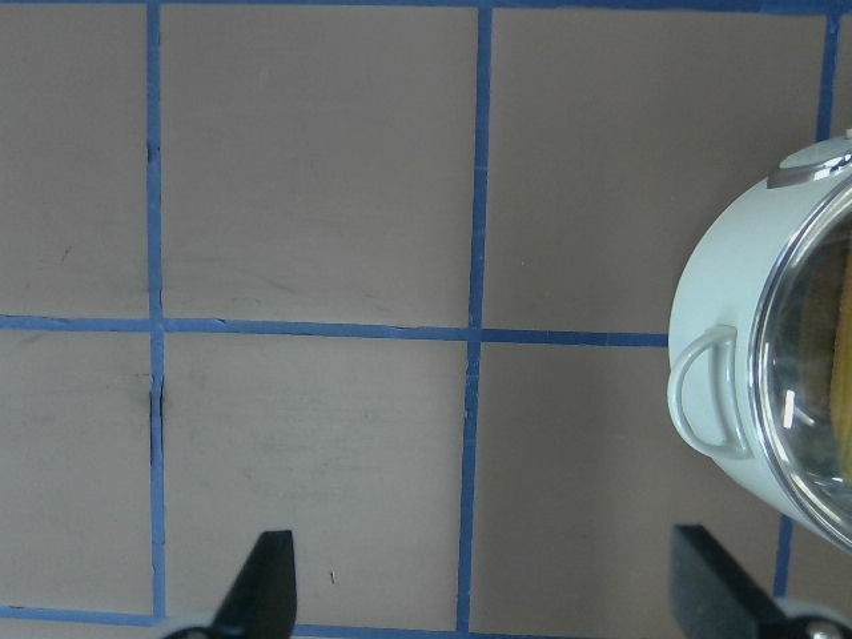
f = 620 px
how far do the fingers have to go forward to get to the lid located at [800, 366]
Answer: 247 mm
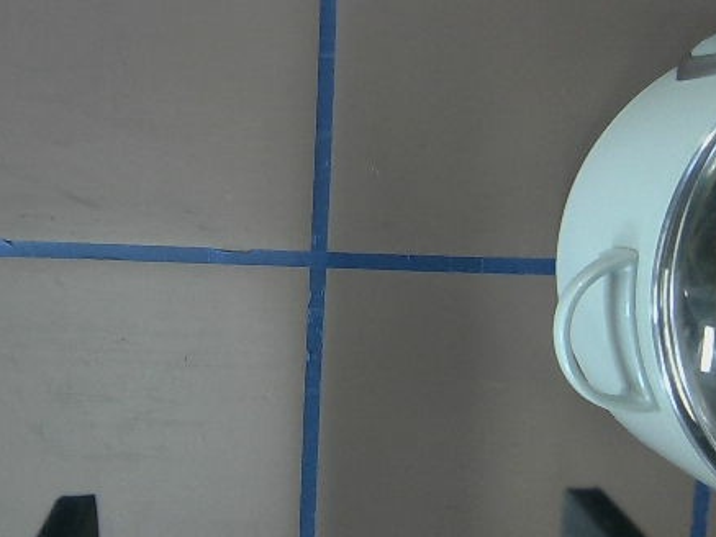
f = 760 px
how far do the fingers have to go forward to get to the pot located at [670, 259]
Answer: 158 mm
